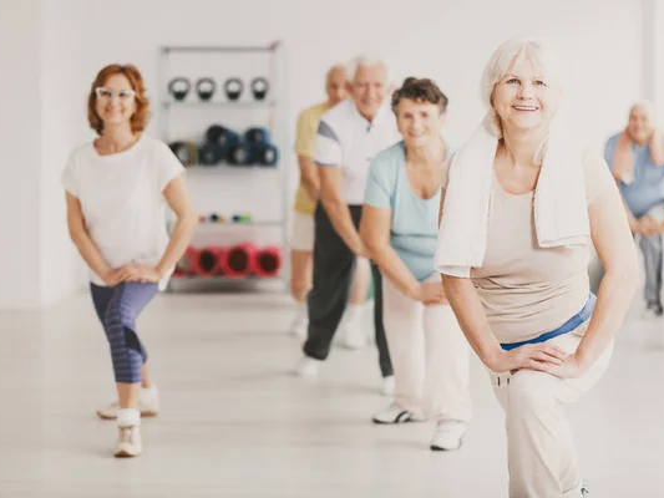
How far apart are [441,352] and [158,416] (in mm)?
1300

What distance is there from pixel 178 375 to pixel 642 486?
2714 mm

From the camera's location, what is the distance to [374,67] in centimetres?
550

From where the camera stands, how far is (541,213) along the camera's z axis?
2.99 meters

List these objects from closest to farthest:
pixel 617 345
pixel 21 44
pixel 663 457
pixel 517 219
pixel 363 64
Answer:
1. pixel 517 219
2. pixel 663 457
3. pixel 363 64
4. pixel 617 345
5. pixel 21 44

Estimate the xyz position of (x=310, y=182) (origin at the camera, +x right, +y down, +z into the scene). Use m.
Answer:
(-0.11, -0.36, 6.86)

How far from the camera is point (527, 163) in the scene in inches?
122

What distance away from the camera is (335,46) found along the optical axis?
31.6 feet

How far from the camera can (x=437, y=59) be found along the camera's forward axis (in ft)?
31.5

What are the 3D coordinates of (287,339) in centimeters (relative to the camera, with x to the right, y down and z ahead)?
(-26, 52, 736)

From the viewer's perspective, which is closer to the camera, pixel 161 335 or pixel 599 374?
pixel 599 374

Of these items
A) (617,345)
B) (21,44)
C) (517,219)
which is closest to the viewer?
(517,219)

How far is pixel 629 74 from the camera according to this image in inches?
378

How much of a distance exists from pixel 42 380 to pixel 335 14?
4.59 metres

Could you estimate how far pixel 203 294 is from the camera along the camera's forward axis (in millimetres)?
9651

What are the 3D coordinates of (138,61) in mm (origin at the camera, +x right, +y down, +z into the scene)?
(-1460, -1417, 9629)

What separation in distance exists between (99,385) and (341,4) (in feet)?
15.3

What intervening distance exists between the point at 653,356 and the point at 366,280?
169 centimetres

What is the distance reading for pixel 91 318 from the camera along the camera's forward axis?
26.8ft

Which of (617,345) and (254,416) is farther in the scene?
(617,345)

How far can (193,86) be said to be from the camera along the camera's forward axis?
31.9 ft

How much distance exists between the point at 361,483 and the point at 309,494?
222 mm

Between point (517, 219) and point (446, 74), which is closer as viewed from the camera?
point (517, 219)
